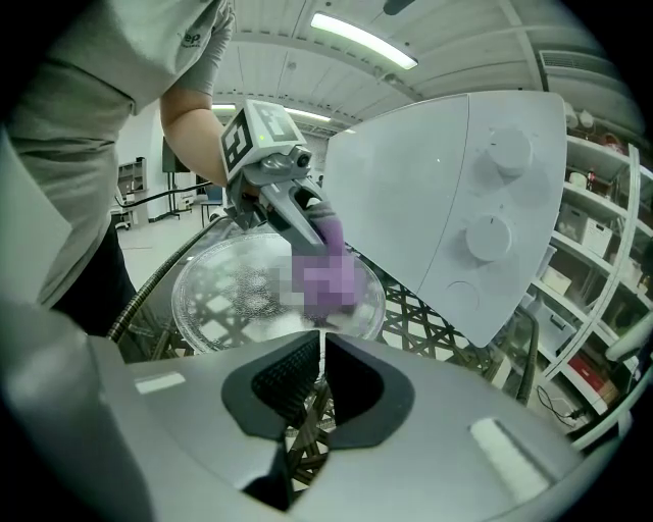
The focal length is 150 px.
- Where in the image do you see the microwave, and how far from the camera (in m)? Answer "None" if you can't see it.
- 459,204, 0.113 meters
